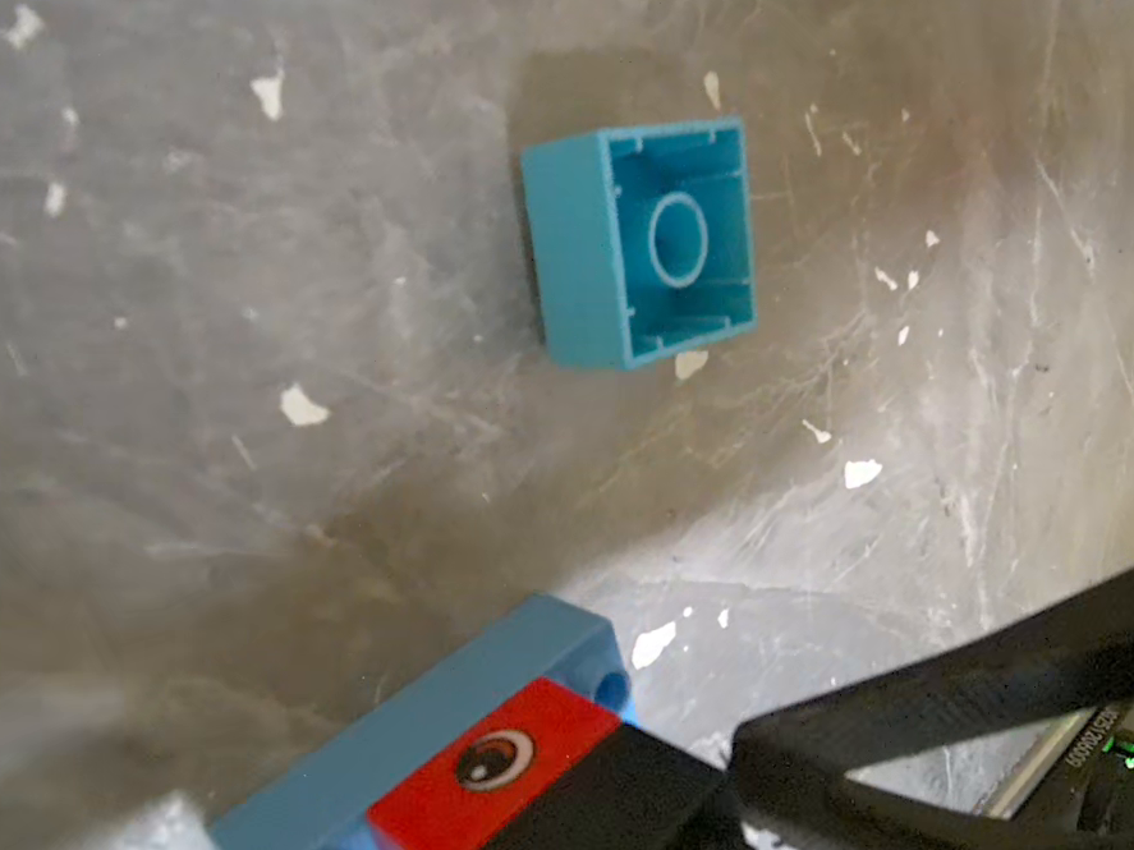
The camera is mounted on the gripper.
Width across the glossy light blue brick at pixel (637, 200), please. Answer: 3.5 cm
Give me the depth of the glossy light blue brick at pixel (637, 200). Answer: 13.2 cm
